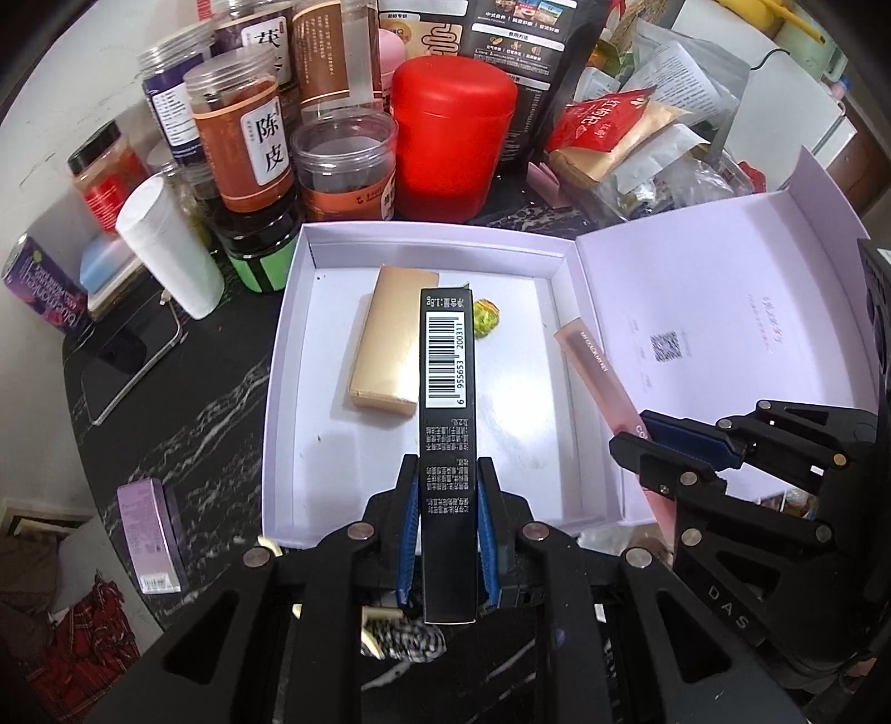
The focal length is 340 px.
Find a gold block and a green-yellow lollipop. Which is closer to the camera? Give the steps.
Gold block: pixel (384, 345), depth ≈ 21.6 cm
Green-yellow lollipop: pixel (489, 318), depth ≈ 25.2 cm
Compare the depths: 21.6 < 25.2
Answer: gold block
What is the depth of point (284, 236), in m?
0.219
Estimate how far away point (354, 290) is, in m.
0.269
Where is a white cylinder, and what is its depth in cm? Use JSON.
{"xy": [170, 248], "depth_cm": 17.0}
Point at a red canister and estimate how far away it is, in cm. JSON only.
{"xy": [451, 139], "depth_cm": 21.2}
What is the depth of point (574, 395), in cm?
25.9
